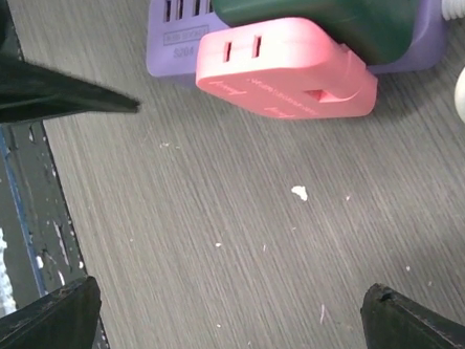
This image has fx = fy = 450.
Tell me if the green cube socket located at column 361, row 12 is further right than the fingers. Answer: Yes
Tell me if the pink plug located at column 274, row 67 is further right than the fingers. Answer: Yes
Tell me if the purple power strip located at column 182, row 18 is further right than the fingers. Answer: No
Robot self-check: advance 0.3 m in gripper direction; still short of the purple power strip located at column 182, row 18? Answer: No
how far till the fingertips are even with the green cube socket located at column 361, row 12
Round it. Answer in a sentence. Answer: Moving straight along its axis, the tool tip reaches the level of the green cube socket located at column 361, row 12 after 6 cm.
